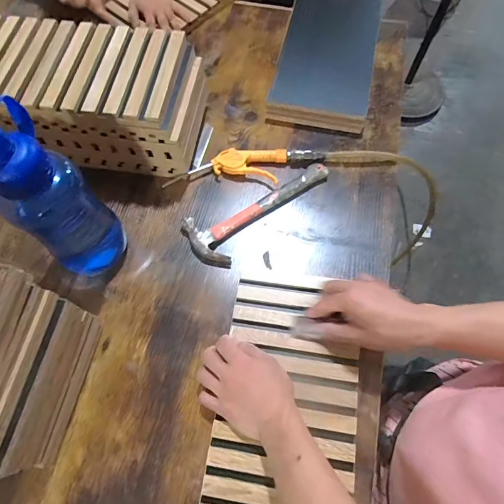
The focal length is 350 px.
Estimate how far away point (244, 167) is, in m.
0.616
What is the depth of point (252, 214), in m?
0.584
